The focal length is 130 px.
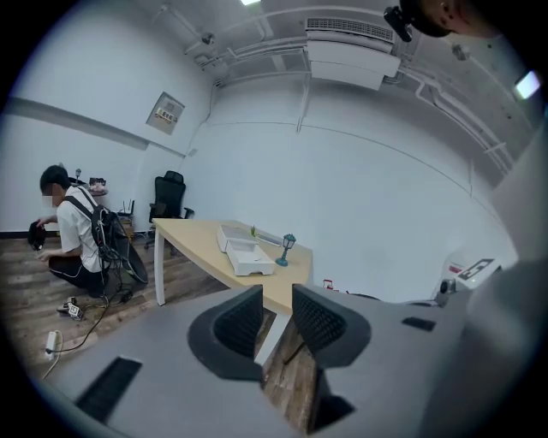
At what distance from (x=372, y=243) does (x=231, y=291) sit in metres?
1.434

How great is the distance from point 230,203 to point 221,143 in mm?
984

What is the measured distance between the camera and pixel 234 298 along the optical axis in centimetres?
8.1

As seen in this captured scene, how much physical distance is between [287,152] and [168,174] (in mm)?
1768

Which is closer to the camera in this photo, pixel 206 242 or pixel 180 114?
pixel 206 242

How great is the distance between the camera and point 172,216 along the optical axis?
5.790 feet

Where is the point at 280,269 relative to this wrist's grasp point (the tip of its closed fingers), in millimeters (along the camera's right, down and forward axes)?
(21, 214, 544)

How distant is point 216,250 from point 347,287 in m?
1.320

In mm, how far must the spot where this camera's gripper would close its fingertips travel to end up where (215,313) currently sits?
65

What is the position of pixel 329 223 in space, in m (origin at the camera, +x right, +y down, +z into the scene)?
(0.551, 0.042, 1.253)

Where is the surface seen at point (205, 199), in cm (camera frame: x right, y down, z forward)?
(-104.9, -29.9, 178.4)

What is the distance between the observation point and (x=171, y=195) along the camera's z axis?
1702 mm

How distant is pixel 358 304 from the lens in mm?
61

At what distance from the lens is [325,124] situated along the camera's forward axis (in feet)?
4.124

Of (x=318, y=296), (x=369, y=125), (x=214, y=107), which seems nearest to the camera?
(x=318, y=296)

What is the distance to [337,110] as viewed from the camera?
1200 mm

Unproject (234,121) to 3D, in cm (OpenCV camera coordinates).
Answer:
(-63.1, -152.9, 165.7)

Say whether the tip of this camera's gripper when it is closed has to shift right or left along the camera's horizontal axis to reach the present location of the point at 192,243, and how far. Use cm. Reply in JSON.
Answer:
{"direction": "left", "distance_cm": 43.9}

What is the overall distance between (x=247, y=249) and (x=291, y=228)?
75.8 cm

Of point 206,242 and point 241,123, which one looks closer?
point 206,242

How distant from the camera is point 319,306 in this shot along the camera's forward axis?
7.0 cm

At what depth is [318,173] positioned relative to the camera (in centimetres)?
129.0

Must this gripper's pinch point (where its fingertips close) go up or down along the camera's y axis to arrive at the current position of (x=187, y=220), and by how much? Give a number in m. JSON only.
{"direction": "up", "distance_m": 0.048}

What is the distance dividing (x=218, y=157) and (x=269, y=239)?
57.44 inches

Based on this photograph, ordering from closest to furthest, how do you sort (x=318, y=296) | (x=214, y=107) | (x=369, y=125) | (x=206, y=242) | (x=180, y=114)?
(x=318, y=296)
(x=206, y=242)
(x=369, y=125)
(x=180, y=114)
(x=214, y=107)

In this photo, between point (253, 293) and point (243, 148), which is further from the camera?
point (243, 148)

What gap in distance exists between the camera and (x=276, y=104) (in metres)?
1.449
